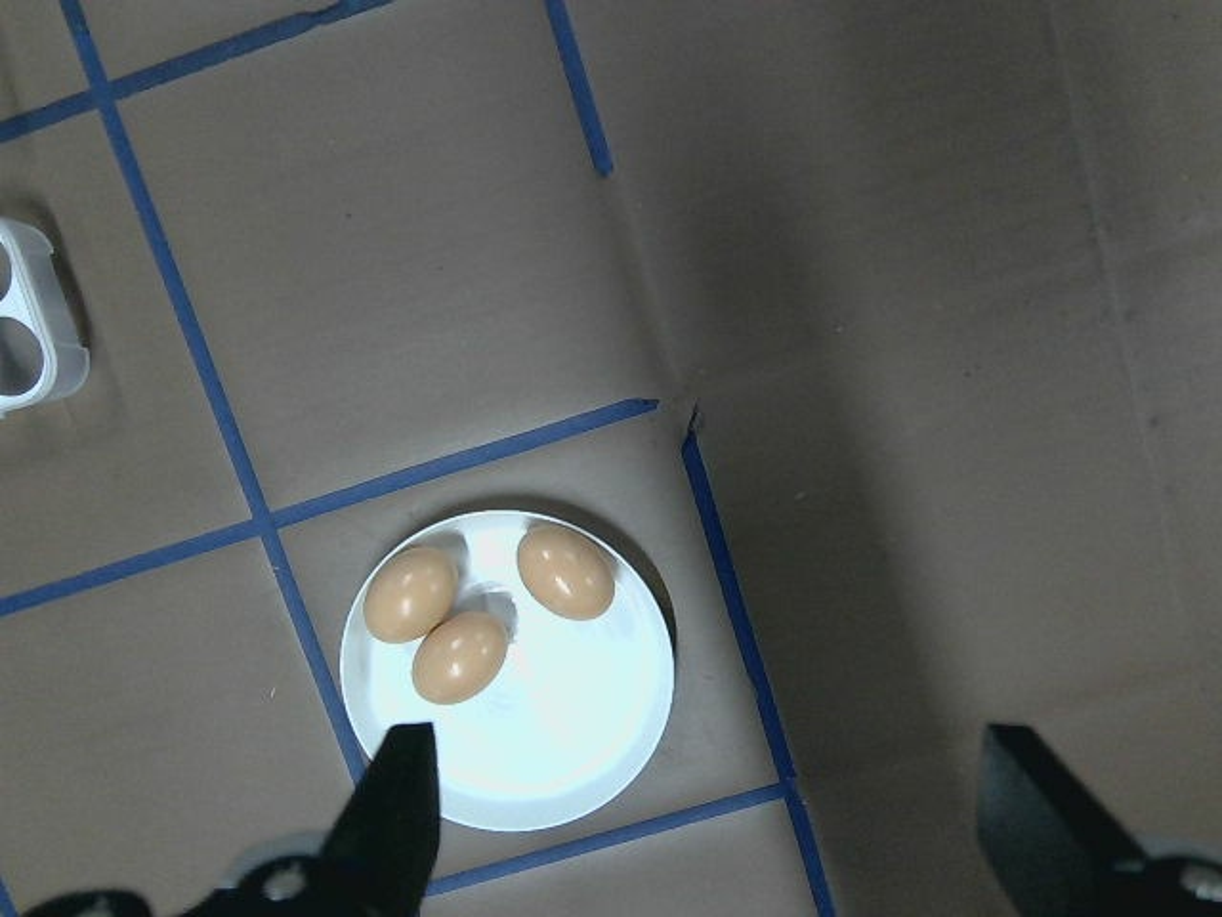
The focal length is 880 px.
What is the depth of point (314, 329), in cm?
47.5
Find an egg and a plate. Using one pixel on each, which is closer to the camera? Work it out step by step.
Egg: pixel (562, 564), depth ≈ 45.4 cm
Plate: pixel (545, 746), depth ≈ 50.5 cm
Compare the depths: 45.4 < 50.5
Closer to the camera: egg
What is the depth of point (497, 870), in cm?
52.2
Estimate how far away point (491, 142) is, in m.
0.457
